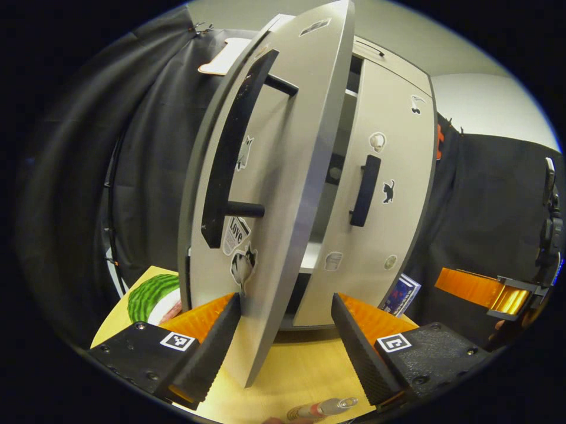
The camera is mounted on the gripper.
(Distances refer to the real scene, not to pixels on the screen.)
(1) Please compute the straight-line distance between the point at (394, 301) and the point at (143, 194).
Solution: approx. 0.999 m
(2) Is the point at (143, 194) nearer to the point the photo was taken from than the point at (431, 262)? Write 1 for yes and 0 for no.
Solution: 1
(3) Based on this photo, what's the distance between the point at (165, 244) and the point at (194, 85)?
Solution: approx. 0.700 m
